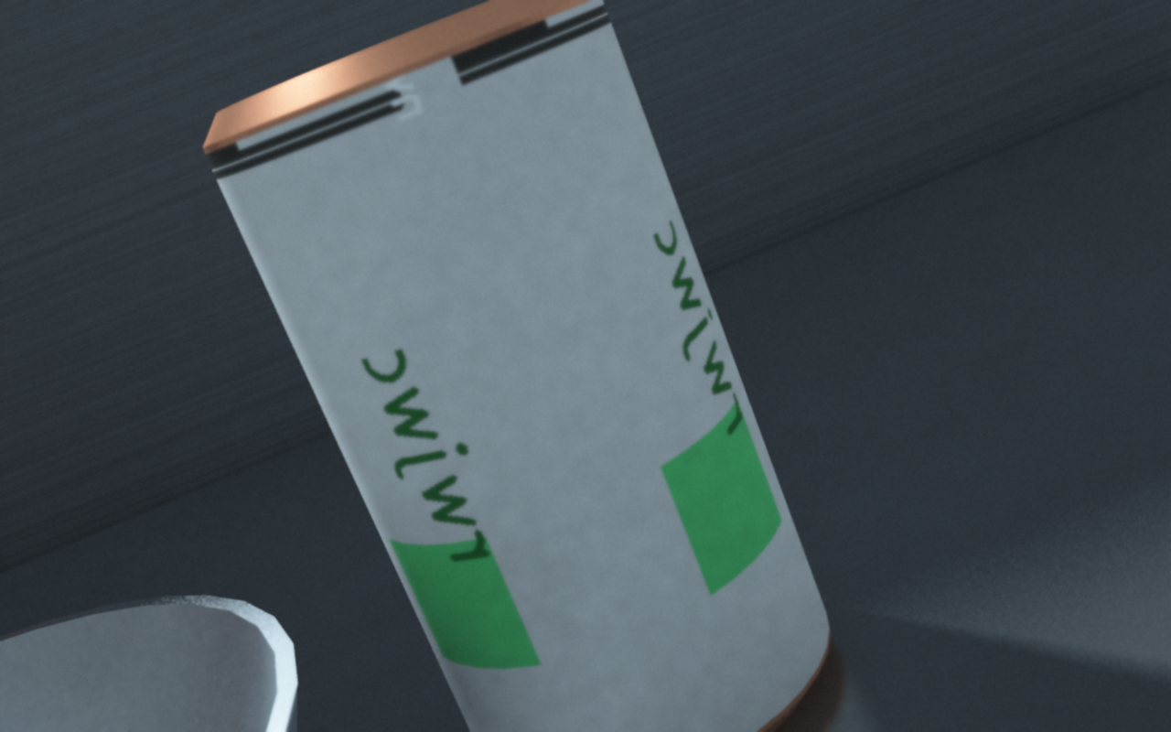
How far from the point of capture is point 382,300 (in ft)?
0.591

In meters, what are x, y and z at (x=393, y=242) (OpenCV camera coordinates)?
(-0.026, -0.017, 0.177)

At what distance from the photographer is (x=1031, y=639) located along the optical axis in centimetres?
20.6

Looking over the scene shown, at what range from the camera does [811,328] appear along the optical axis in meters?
0.403

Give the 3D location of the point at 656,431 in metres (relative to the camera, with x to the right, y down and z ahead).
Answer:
(0.010, 0.010, 0.190)

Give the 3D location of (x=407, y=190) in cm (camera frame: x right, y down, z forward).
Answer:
(-2.4, -2.4, 17.4)

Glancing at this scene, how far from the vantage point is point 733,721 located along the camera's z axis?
199mm

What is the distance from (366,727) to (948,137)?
0.385m

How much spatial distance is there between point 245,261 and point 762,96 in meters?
0.219

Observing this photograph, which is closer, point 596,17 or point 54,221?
point 596,17

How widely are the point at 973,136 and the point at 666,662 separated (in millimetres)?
410

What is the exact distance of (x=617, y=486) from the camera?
18.8cm

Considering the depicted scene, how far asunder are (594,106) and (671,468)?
0.054 metres

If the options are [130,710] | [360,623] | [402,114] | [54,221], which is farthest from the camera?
[54,221]

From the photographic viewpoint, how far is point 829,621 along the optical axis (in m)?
0.234

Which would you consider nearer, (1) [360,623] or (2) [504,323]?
(2) [504,323]

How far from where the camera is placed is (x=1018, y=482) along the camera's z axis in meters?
0.257

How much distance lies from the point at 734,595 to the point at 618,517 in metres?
0.024

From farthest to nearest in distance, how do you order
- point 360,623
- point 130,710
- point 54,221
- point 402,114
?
point 54,221 → point 360,623 → point 130,710 → point 402,114

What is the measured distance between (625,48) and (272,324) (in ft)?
0.587

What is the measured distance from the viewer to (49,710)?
0.250 metres

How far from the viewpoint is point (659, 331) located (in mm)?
190
